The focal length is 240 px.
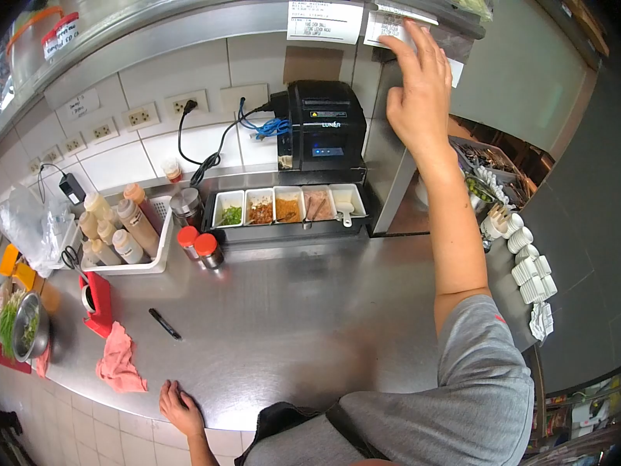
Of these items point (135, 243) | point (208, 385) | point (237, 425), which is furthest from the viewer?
point (135, 243)

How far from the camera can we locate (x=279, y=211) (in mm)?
741

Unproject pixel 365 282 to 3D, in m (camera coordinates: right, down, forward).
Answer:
(0.157, 0.138, 0.656)

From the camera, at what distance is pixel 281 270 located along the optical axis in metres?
0.66

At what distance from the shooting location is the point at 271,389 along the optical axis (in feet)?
1.53

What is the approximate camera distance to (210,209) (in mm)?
666

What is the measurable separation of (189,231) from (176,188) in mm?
194

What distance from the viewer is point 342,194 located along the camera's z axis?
0.78 m

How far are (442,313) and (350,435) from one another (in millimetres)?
210

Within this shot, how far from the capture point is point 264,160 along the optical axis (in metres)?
0.69

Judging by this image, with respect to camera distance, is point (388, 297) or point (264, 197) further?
point (264, 197)

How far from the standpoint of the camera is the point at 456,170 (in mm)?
238

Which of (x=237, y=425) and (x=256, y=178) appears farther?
(x=256, y=178)

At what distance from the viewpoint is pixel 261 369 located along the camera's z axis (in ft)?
1.62

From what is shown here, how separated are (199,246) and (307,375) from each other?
1.448 feet

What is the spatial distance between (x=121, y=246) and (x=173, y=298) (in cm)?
21.3

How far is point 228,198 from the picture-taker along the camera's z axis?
0.72 m

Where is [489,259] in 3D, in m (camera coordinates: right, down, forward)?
(0.767, 0.104, 0.808)

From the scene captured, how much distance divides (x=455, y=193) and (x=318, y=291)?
46.7 cm

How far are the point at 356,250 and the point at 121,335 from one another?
2.478 feet

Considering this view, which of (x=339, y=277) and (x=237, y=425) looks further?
(x=339, y=277)

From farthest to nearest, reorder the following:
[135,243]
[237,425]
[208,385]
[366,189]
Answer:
[366,189] → [135,243] → [208,385] → [237,425]

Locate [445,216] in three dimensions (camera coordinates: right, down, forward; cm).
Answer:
(16.6, -2.2, 26.0)
